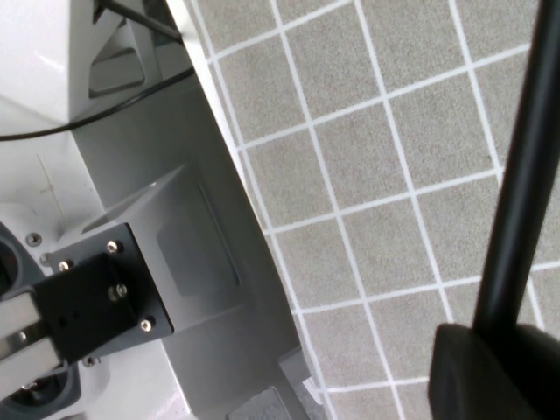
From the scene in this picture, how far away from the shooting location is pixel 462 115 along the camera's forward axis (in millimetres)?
286

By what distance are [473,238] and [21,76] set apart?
41.9 cm

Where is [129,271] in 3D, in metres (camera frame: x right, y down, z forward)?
(-0.107, 0.036, 0.382)

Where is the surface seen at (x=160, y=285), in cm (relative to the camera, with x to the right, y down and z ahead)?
(-8.7, 4.7, 39.1)

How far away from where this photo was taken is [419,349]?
0.332m

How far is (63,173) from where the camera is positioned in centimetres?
55.5

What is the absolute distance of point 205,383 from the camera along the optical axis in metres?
0.628

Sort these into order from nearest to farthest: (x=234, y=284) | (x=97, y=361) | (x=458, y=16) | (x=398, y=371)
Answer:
(x=458, y=16)
(x=398, y=371)
(x=97, y=361)
(x=234, y=284)

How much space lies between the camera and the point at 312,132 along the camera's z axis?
0.319m

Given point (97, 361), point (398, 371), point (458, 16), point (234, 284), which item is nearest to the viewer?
point (458, 16)

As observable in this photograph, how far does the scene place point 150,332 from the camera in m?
0.390

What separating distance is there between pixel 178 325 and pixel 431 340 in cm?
18.5

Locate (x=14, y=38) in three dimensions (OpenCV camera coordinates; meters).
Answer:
(-0.223, -0.155, 0.452)

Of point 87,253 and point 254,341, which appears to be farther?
point 254,341

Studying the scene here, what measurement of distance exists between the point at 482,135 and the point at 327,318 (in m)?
0.149

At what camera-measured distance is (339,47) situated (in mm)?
300

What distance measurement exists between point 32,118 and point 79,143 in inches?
1.93

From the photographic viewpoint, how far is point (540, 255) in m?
0.295

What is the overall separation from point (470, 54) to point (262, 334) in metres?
0.493

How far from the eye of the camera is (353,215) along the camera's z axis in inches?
12.77

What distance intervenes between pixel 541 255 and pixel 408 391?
0.393ft

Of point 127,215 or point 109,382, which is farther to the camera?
point 109,382

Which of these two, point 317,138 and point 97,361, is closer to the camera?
point 317,138
